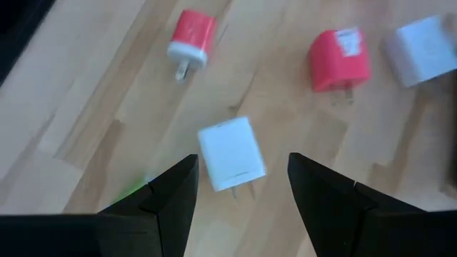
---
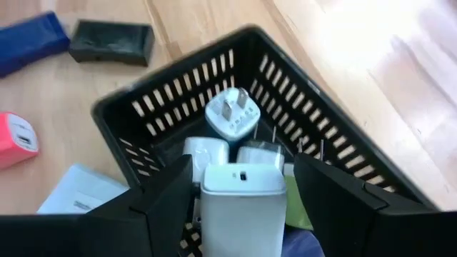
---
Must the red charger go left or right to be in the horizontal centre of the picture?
right

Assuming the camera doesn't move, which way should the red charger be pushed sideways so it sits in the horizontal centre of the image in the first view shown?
left

